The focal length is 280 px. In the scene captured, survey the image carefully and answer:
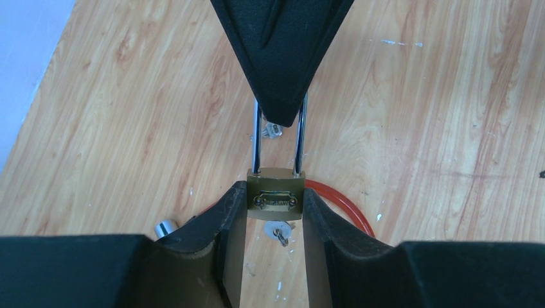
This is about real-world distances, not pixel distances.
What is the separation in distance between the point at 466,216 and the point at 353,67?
0.619 feet

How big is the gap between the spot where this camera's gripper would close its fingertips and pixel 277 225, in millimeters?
19

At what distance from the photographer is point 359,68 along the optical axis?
310 millimetres

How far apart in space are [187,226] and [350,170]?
230 mm

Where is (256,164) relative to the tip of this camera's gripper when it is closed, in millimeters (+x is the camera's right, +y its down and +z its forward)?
(-10, -14, -6)

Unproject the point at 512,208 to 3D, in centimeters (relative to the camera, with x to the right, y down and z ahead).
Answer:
(21.0, 4.6, 24.5)

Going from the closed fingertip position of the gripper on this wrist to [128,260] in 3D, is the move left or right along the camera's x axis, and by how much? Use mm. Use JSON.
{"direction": "left", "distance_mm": 19}

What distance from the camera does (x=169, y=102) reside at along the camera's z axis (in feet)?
1.24

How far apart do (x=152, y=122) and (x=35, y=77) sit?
0.852 feet

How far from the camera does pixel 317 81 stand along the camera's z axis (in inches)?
12.66

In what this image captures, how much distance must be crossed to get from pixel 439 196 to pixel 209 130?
26.6 cm

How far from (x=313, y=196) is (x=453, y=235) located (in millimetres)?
203

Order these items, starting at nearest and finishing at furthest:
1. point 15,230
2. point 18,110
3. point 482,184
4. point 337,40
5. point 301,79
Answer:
point 301,79 < point 482,184 < point 337,40 < point 15,230 < point 18,110

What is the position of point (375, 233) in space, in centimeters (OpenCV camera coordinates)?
(9.7, 7.6, 27.3)

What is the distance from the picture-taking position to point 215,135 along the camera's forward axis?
0.35 metres

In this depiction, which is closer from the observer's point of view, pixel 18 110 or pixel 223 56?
pixel 223 56

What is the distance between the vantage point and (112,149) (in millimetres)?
391

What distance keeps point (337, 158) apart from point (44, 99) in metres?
0.48

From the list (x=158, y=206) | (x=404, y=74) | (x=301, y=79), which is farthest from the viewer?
(x=158, y=206)

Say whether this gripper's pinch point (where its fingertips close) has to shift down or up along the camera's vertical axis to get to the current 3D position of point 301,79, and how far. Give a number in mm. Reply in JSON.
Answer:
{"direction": "up", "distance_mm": 50}

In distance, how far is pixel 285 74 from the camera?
11.2 centimetres

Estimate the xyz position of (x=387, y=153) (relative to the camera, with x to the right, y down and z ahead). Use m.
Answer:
(0.113, -0.004, 0.285)

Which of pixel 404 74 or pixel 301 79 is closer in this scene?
pixel 301 79

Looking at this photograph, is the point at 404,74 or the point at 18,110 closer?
the point at 404,74

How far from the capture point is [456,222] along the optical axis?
0.26 meters

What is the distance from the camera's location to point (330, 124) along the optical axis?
0.31m

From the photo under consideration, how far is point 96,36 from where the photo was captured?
1.462ft
